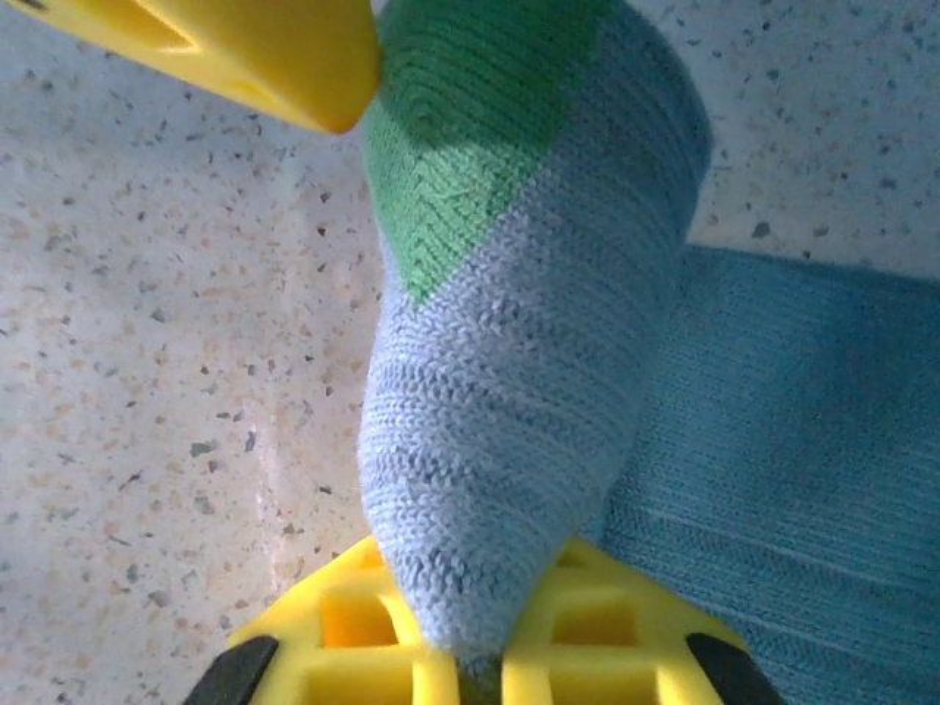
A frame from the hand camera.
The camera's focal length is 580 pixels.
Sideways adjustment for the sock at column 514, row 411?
Right: 0.4 cm.
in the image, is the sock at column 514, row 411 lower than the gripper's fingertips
No.
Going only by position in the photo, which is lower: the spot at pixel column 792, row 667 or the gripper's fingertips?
The spot at pixel column 792, row 667.
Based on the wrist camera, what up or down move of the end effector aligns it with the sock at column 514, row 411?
Up: 3.6 cm.
